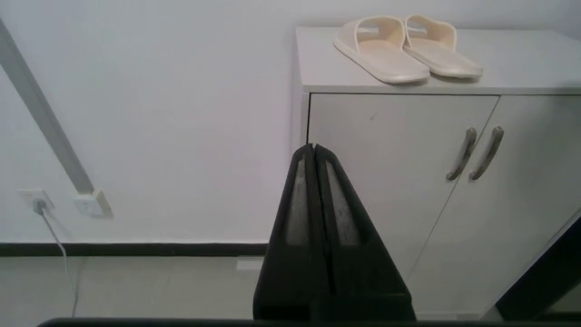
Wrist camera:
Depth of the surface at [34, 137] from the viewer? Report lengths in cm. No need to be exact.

~64 centimeters

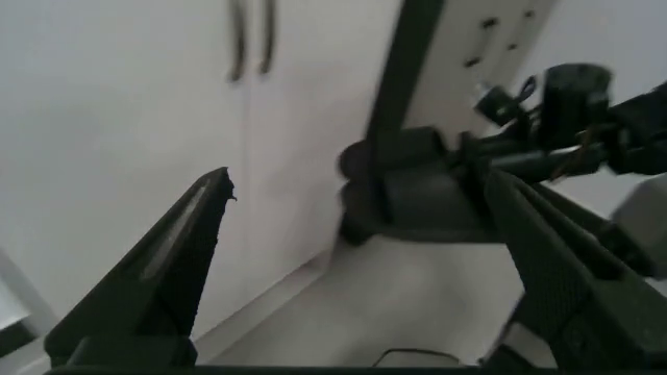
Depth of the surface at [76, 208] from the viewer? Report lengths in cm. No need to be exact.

~25 centimeters

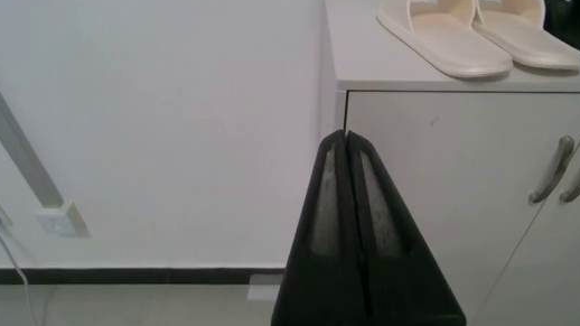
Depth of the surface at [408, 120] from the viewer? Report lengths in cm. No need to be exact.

~31 centimeters

